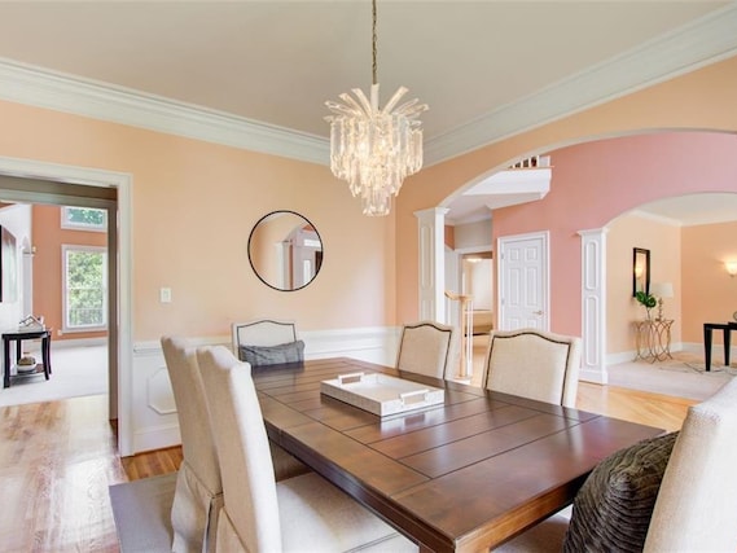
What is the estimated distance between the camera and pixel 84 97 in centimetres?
290

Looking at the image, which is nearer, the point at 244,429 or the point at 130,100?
the point at 244,429

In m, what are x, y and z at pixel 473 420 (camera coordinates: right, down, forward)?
(0.40, 0.55, 1.56)

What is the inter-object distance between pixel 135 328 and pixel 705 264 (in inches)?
377

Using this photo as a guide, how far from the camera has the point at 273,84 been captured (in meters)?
2.88

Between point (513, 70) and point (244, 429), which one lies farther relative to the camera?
point (513, 70)

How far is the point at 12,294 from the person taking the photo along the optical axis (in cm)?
576

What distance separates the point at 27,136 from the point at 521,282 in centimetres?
580

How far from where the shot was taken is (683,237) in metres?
8.18

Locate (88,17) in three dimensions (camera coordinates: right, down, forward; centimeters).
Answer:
(-149, -138, 218)

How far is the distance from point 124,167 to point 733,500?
144 inches

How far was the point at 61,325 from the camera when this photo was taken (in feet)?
27.8

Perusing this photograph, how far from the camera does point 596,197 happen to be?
17.7 feet

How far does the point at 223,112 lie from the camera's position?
3.31m

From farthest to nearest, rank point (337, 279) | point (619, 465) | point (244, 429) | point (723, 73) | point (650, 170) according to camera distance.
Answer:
point (650, 170)
point (337, 279)
point (723, 73)
point (244, 429)
point (619, 465)

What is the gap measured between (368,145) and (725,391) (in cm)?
167

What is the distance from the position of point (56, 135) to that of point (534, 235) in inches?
219

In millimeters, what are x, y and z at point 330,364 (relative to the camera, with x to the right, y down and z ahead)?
(-251, 589, 2735)

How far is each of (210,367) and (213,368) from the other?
29mm

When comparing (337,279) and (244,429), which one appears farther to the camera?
(337,279)

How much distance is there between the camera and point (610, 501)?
909mm

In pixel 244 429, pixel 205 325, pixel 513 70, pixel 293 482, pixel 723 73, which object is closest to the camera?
pixel 244 429

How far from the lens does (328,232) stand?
404cm
